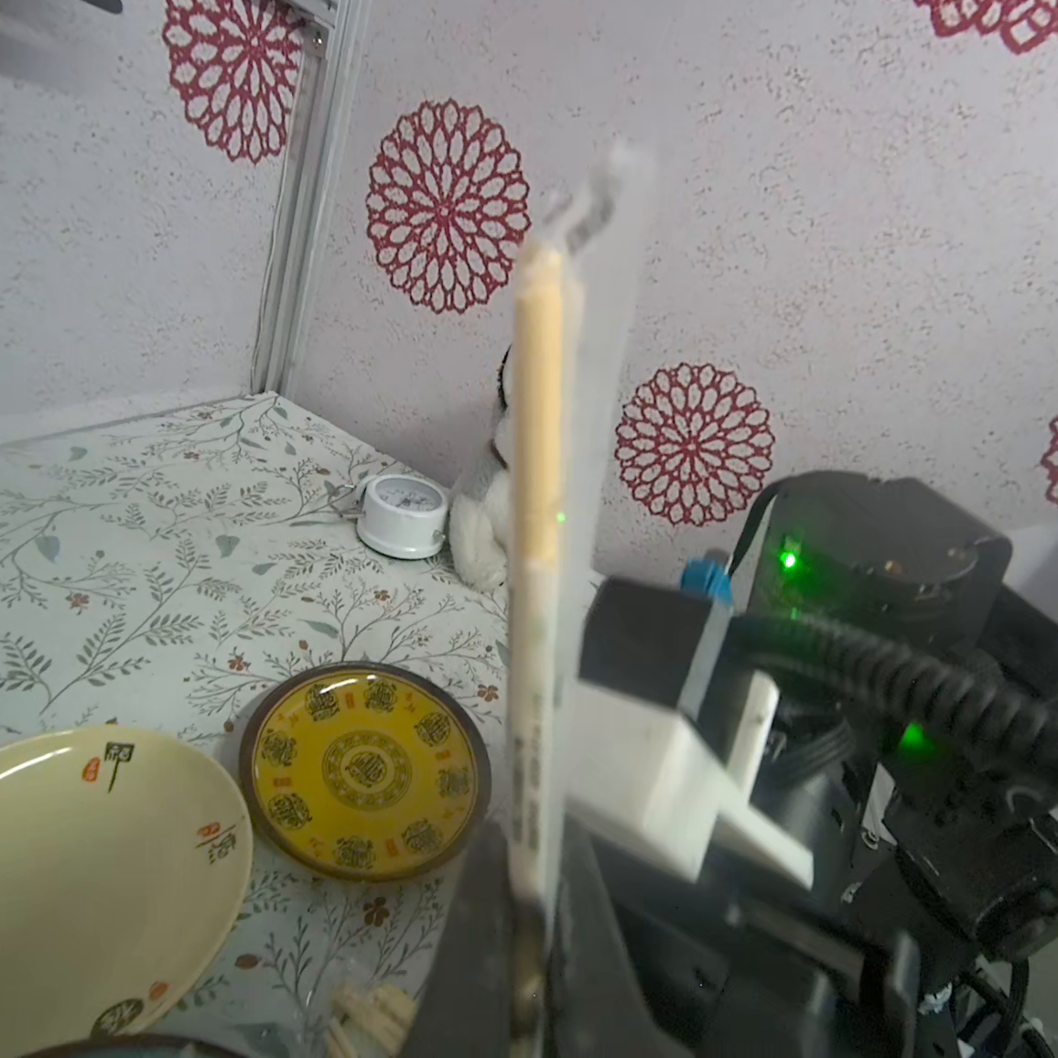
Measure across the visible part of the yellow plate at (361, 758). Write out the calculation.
Actual span: about 13.6 cm
Edges: (302, 862), (425, 680)
Apparent span = sqrt((425 - 302)^2 + (862 - 680)^2) = 220 px
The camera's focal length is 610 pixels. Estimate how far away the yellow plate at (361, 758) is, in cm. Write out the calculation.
Distance from the camera = focal length * actual span / apparent span = 610 * 13.6 / 220 = 37.7 cm
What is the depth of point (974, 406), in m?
0.58
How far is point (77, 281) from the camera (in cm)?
55.6
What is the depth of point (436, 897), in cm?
33.5
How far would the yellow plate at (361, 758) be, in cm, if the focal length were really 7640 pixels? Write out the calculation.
Distance from the camera = focal length * actual span / apparent span = 7640 * 13.6 / 220 = 472.3 cm
